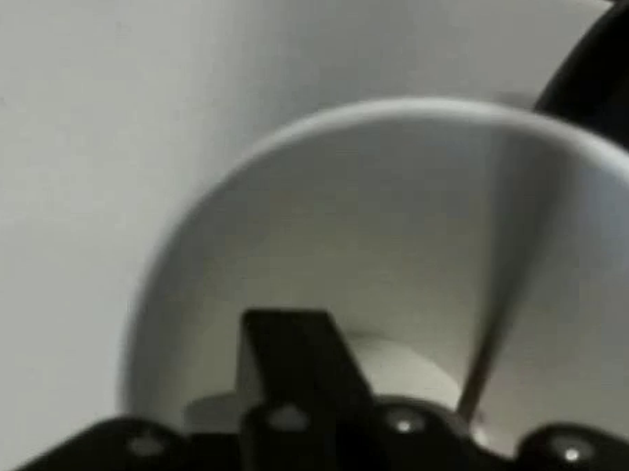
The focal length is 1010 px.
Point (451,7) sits 241 millimetres from the camera.
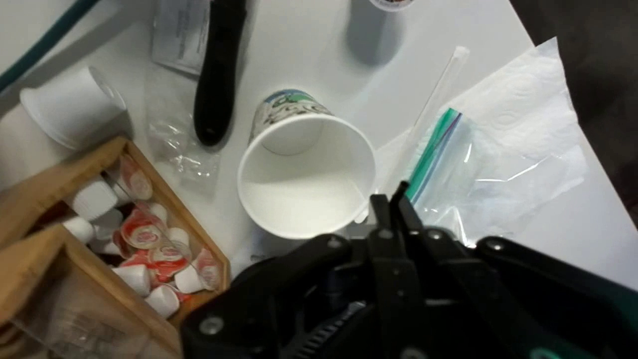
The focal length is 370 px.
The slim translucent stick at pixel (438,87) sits 336 millimetres from the camera.
